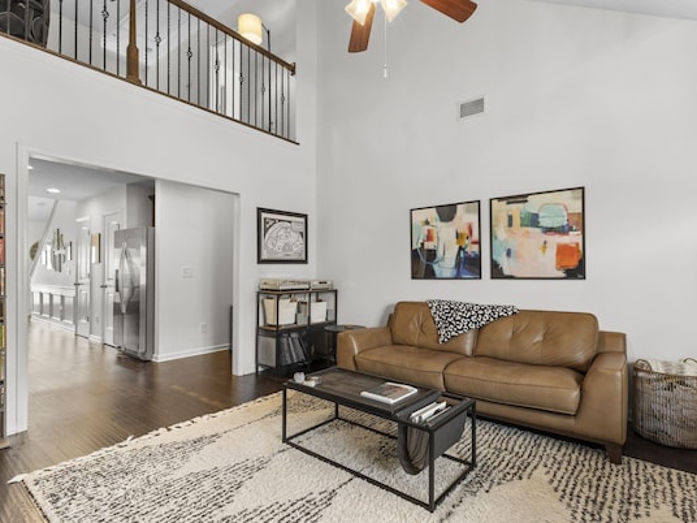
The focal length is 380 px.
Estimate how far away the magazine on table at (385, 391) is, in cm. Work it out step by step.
Edge pixels: (360, 394), (417, 389)
Actual span ≈ 33.6 cm
Apparent span = √((417 - 360)² + (394 - 389)²) = 57 px
Distance = focal length × actual span / apparent span = 380 × 33.6 / 57 = 224.0 cm
